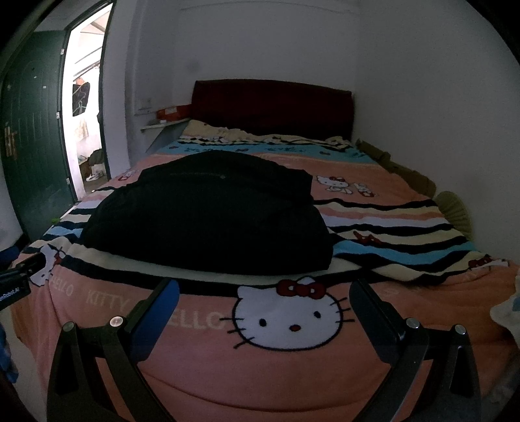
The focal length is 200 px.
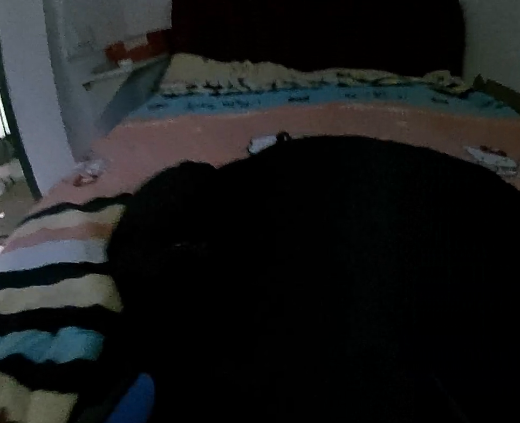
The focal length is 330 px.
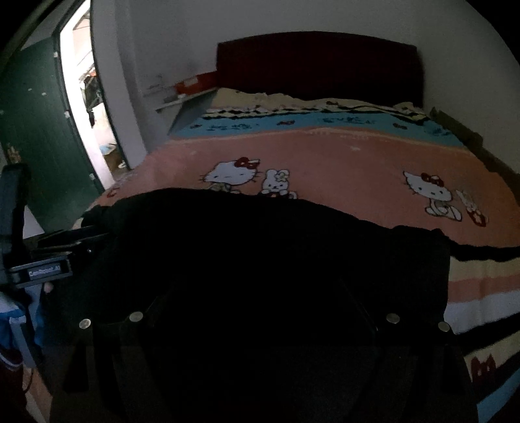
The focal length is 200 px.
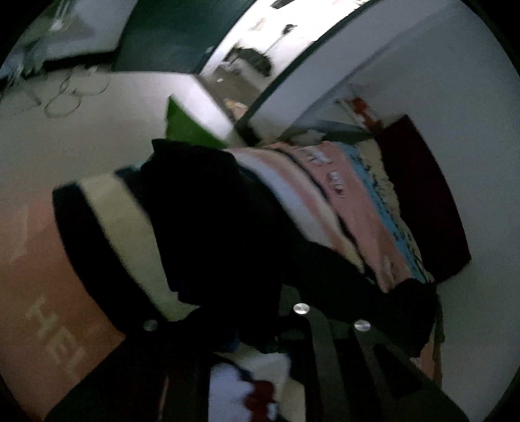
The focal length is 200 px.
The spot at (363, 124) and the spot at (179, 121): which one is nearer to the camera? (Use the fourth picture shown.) the spot at (179, 121)
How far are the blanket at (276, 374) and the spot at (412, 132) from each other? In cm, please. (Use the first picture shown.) 119.6 cm
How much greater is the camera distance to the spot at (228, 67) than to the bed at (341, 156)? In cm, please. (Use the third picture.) 58.6 cm
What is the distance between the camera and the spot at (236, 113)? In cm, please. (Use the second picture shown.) 99.9 cm
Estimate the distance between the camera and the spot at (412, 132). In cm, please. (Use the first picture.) 79.0 cm
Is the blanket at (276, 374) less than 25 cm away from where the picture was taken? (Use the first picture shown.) yes
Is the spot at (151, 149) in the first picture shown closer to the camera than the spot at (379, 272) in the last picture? no
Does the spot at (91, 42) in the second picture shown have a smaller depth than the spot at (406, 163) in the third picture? no
